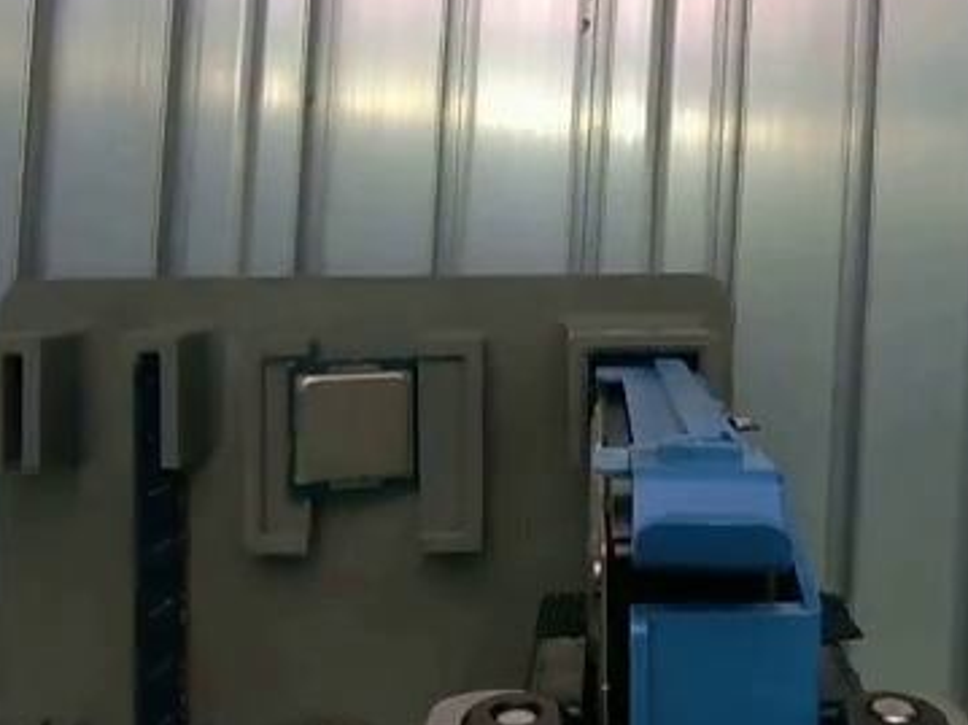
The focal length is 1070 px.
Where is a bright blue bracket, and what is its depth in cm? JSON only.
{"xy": [726, 672], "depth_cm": 11.6}
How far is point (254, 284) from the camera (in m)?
0.302
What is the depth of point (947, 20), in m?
0.322
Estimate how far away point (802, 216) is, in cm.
31.9
